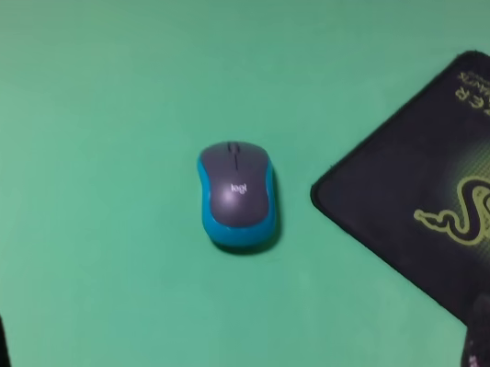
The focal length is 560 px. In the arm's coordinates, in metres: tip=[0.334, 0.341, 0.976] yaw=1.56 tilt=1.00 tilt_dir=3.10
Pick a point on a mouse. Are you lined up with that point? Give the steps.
Mouse: at (236, 197)
Going straight down, the gripper lands: below the picture
Error right in the picture ≈ 0.024 m
Error up in the picture ≈ 0.187 m
Picture right, in the arm's axes = (cos(yaw), sin(yaw)) = (cos(1.56), sin(1.56)) = (0.011, 1.000)
Picture up, in the arm's axes = (-sin(yaw), cos(yaw)) = (-1.000, 0.011)
Move = error right · picture right + error up · picture up = 0.024 · (0.011, 1.000) + 0.187 · (-1.000, 0.011) = (-0.187, 0.026) m
Goal = tip + move = (0.334, 0.341) + (-0.187, 0.026) = (0.147, 0.367) m
Distance to move = √((-0.187)² + 0.026²) = 0.189 m
Lined up (within 0.02 m)? 0.189 ≥ 0.02, so no
